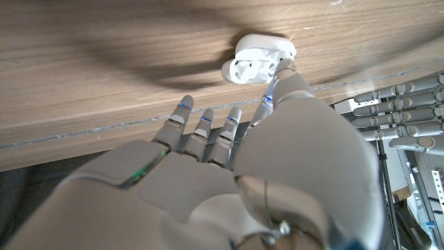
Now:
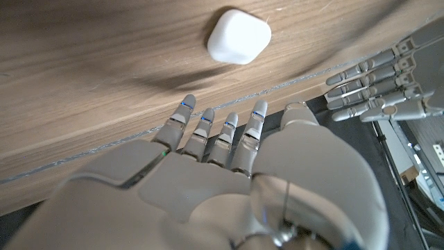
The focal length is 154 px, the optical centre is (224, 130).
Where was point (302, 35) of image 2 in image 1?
[324, 53]
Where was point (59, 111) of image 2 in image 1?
[67, 96]
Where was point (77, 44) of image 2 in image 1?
[91, 41]
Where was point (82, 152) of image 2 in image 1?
[86, 130]
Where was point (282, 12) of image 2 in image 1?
[309, 31]
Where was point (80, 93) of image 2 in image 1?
[89, 83]
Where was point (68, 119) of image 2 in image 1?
[75, 103]
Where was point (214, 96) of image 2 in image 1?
[223, 97]
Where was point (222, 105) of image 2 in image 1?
[229, 104]
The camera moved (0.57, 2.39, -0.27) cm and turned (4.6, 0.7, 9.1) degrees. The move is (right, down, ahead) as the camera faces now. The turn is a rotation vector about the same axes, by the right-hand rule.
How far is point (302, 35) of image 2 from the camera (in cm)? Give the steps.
Same point in image 1: (324, 53)
Lens distortion: small, but non-square pixels can throw off triangulation
Estimated depth ≈ 20.1 cm
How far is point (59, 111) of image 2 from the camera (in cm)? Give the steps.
Same point in image 1: (67, 96)
Lens distortion: small
Without the rotation = (67, 96) rotated by (-4.6, -0.7, -9.1) degrees = (62, 134)
Disparity in y = 134 − 111 = 23 px
Pixels from centre = 134 − 130 = 4 px
Depth = (focal length × move down − pixels from centre × move ahead) / disparity = (154 × 2.39 − 4 × (-0.27)) / 23 = (368.06 − (-1.08)) / 23 = 369.14 / 23 = 16.0 cm
